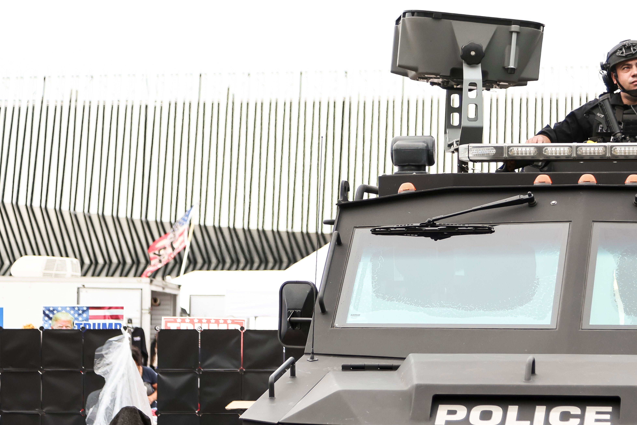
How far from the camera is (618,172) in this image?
236 inches

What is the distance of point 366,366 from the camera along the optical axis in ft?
18.3

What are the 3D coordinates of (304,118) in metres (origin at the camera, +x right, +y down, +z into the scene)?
(-0.51, -3.41, 49.46)

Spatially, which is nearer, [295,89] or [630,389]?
[630,389]

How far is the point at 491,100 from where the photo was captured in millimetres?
45128

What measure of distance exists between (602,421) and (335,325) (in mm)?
1598

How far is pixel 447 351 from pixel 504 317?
0.93ft

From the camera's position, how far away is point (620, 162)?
6440 mm

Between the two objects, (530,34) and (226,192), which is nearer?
(530,34)

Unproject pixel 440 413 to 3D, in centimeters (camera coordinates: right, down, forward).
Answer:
(44, 72, 480)

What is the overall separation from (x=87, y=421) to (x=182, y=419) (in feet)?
3.26

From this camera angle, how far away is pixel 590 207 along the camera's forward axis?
19.1ft

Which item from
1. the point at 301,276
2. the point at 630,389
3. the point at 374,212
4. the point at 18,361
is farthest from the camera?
the point at 301,276

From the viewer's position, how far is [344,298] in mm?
5977

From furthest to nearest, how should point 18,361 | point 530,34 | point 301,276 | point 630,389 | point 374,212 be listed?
point 301,276
point 18,361
point 530,34
point 374,212
point 630,389

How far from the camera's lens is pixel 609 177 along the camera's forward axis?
603cm

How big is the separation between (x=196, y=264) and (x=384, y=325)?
4462 cm

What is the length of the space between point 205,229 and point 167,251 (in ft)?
40.4

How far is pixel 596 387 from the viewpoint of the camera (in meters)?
4.72

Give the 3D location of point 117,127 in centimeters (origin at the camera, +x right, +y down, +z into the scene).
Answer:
(-742, -313, 5040)

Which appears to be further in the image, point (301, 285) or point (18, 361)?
point (18, 361)

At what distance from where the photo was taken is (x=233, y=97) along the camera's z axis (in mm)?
50253

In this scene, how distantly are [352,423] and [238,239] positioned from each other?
45046 mm
